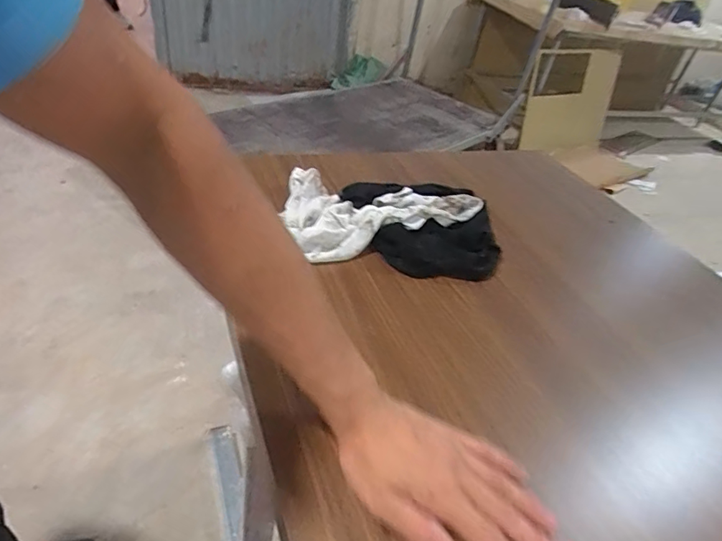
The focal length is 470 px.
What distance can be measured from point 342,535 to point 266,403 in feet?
0.410

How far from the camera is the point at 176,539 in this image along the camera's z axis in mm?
1063

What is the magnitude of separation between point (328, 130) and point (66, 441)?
1758mm

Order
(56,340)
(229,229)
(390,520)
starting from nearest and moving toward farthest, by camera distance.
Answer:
(229,229) → (390,520) → (56,340)

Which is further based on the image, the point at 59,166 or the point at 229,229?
the point at 59,166

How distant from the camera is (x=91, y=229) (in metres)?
2.025

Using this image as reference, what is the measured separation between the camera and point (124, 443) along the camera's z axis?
1.249 metres

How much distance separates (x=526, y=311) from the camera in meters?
0.573

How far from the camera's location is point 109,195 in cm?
205.8

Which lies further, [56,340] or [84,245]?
[84,245]

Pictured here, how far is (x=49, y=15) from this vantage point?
20.7 cm

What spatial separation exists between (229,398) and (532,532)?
1.177m

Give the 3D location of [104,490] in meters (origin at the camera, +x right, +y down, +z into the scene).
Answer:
(-0.627, 0.539, 1.144)

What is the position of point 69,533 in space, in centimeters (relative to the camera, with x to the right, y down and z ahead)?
(-65.5, 59.2, 105.1)

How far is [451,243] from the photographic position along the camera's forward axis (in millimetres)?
622

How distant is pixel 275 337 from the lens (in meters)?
0.336

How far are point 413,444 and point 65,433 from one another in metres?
1.264

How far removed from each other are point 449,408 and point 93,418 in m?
1.223

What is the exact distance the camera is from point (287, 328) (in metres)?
0.330

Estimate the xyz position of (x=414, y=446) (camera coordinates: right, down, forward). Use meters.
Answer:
(0.040, 0.131, 0.348)

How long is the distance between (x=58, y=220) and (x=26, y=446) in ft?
3.733

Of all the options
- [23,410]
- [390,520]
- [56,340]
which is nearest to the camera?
[390,520]

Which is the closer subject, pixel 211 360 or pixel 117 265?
pixel 211 360
